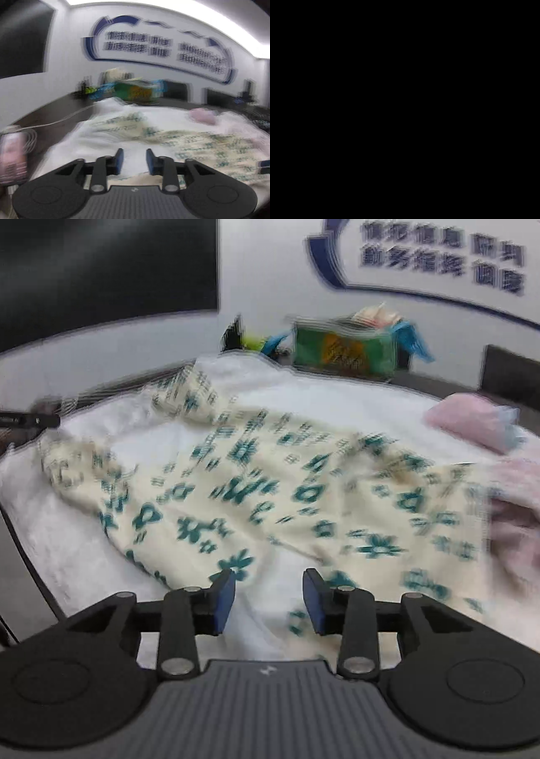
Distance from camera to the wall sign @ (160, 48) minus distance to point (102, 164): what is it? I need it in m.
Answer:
~2.33 meters
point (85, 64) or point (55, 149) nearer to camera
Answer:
point (55, 149)
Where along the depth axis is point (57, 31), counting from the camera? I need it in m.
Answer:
~1.78 meters
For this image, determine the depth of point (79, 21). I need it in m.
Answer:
~2.00 meters
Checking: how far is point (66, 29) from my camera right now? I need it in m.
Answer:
~2.03 meters
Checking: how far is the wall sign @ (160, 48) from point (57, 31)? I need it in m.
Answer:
~2.36 meters
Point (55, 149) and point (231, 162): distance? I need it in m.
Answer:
~0.44 meters
